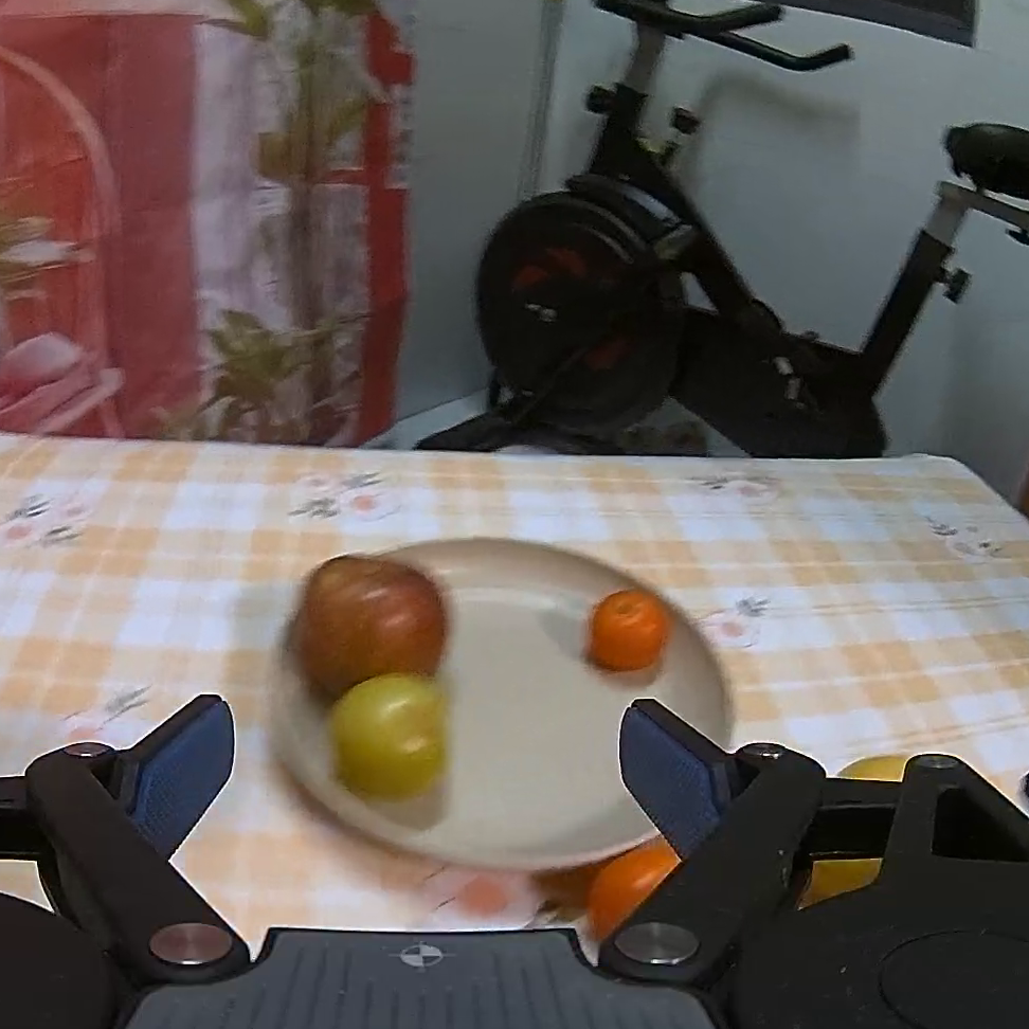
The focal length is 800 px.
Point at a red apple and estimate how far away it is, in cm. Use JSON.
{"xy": [372, 616], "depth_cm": 30.8}
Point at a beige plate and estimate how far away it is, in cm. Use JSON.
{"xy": [530, 793], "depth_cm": 30.1}
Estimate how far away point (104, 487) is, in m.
0.49
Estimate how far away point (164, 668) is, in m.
0.35
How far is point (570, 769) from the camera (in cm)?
31.2
